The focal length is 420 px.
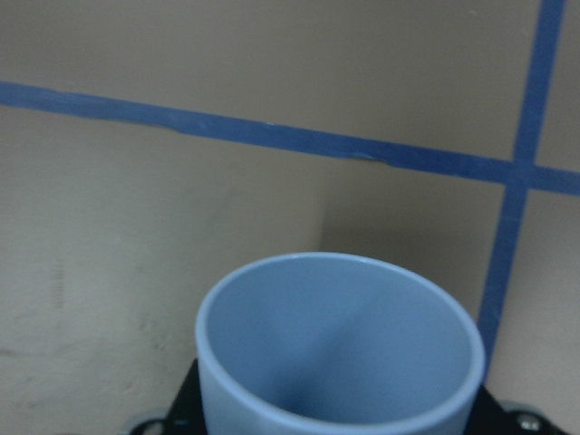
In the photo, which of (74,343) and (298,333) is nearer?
(298,333)

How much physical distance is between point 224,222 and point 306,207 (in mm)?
37

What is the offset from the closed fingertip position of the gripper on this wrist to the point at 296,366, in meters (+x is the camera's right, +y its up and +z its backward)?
(-0.010, 0.001, 0.000)

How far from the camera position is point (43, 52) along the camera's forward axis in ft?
0.58

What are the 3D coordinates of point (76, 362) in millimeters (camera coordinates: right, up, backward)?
(-100, -67, -196)

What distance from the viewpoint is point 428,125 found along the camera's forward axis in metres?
0.18

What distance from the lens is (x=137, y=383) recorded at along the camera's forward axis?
0.646ft

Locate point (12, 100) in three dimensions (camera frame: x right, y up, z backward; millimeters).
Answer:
(-119, 51, -179)

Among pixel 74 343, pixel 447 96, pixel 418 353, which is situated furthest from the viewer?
pixel 74 343

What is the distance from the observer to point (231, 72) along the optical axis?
6.87 inches

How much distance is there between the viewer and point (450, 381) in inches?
5.08

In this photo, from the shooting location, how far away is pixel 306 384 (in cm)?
16.3

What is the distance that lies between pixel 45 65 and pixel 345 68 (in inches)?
4.95

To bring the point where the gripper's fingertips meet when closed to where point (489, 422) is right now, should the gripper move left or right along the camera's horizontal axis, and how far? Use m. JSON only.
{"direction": "right", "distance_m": 0.040}

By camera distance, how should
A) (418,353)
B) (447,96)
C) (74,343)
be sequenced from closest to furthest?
(418,353) → (447,96) → (74,343)

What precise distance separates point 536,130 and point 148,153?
0.538 feet

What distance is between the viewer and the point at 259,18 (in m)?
0.17

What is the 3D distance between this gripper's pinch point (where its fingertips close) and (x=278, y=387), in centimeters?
1.8

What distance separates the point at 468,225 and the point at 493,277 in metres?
0.03

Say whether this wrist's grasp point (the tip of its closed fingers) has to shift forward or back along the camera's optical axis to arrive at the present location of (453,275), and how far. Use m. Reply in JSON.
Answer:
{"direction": "forward", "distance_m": 0.024}

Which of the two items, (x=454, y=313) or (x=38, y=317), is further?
(x=38, y=317)

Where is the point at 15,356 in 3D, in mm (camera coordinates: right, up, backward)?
(-129, -65, -197)

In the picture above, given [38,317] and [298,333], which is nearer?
[298,333]

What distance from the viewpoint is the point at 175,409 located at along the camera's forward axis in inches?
4.54

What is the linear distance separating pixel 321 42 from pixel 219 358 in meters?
0.13

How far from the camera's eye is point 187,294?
190mm

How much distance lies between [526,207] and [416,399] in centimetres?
9.6
